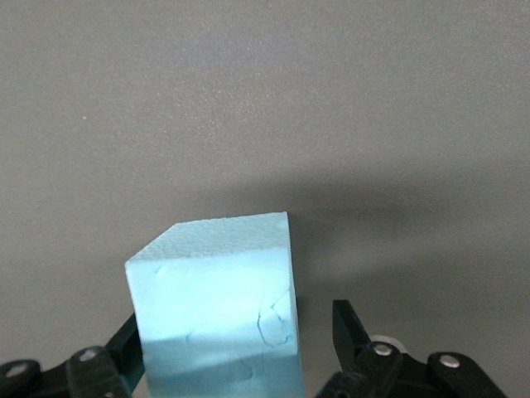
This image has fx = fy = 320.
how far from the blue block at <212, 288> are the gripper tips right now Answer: About 73 millimeters.
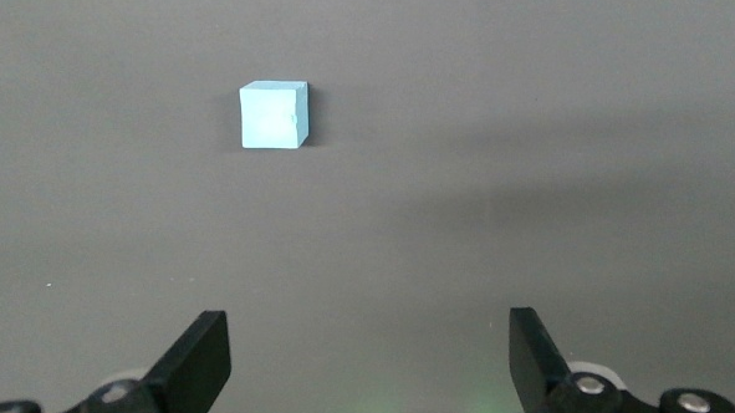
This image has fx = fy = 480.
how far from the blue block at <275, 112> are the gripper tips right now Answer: About 359 millimeters.
